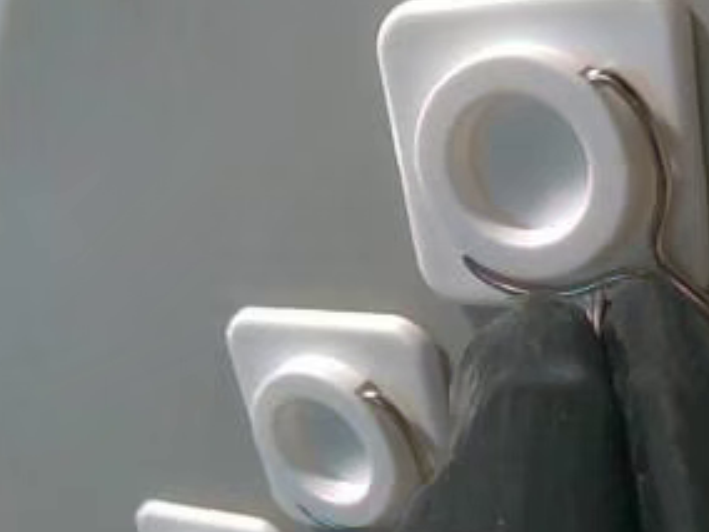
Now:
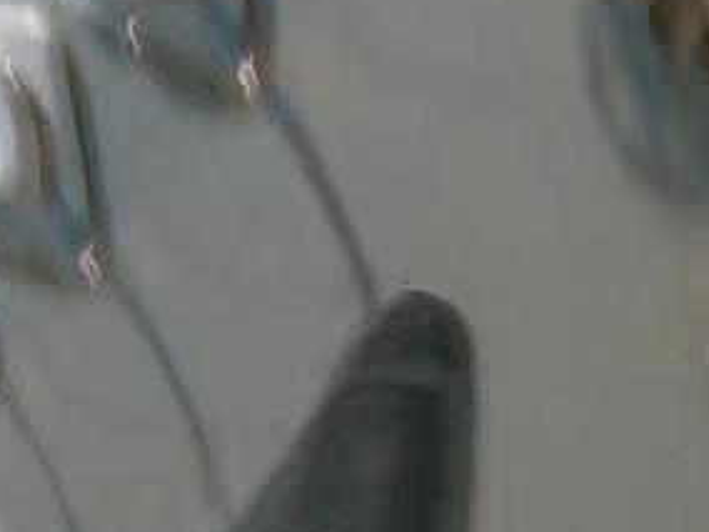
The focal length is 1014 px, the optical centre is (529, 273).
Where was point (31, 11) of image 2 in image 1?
[261, 525]
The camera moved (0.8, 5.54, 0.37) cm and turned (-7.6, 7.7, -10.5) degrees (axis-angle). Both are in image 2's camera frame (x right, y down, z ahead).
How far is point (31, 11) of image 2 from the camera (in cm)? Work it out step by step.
In image 1: (261, 525)
Lens distortion: small
With the camera's turn undone = (261, 525) rotated by (7.6, -7.7, 10.5) degrees = (86, 329)
Disparity in y = 329 − 11 = 318 px
Pixels from centre = 329 − 273 = 56 px
Depth = (focal length × move down − pixels from centre × move ahead) ÷ disparity = (1014 × 5.54 − 56 × 0.37) ÷ 318 = (5617.56 − 20.72) ÷ 318 = 5596.84 ÷ 318 = 17.6 cm
